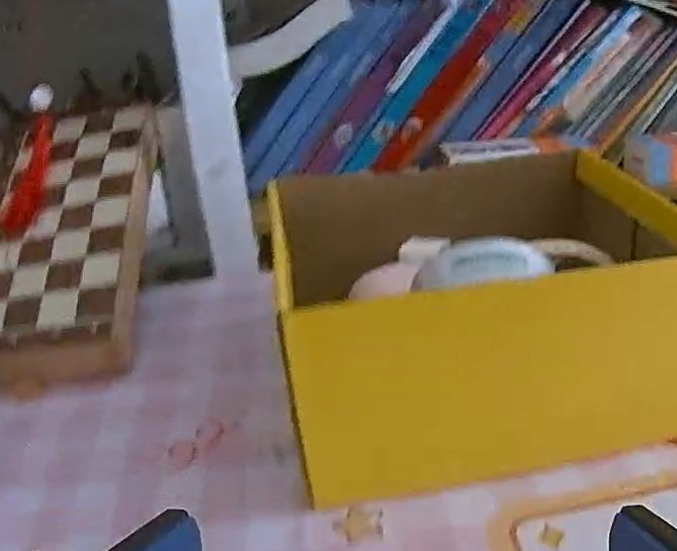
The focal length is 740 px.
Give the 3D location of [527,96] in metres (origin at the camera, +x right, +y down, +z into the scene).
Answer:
(0.184, -0.180, 0.703)

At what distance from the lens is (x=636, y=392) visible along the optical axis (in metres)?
0.366

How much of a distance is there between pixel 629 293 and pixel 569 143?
37.9 centimetres

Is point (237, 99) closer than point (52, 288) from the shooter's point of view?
No

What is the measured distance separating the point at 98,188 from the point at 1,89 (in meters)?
0.395

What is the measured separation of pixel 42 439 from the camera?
459mm

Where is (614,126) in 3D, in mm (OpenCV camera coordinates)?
(282, -159, 718)

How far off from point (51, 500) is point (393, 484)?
0.203 metres

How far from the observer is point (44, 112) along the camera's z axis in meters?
0.611

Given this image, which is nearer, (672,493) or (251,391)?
(672,493)

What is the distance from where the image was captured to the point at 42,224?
1.877 feet

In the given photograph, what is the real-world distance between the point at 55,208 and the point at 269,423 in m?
0.279

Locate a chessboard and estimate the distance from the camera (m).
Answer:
(54,249), 0.552 m

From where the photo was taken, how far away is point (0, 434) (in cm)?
46.9

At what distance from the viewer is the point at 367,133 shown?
712 mm

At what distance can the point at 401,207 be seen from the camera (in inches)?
20.88

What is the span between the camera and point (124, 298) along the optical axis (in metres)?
0.530

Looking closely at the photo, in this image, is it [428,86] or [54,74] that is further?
[54,74]
